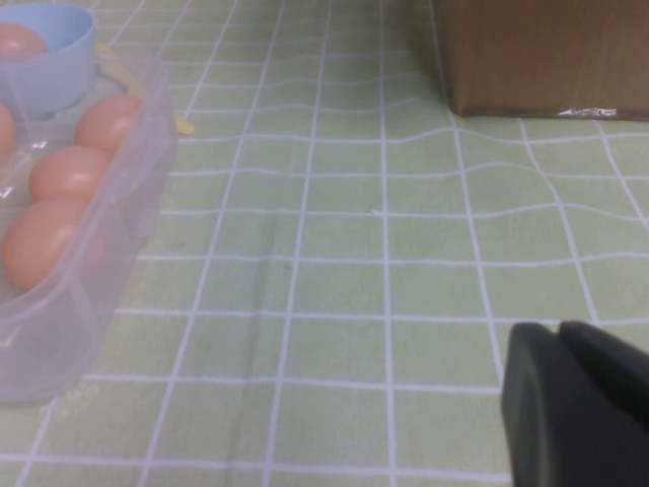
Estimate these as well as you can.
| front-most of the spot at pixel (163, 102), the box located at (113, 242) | box located at (113, 242) |
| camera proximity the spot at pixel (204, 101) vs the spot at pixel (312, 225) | spot at pixel (312, 225) |
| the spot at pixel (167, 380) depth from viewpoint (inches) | 10.7 |
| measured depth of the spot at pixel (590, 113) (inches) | 15.9 |
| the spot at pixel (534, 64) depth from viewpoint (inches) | 15.2 |
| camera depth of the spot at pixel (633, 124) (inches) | 15.7 |
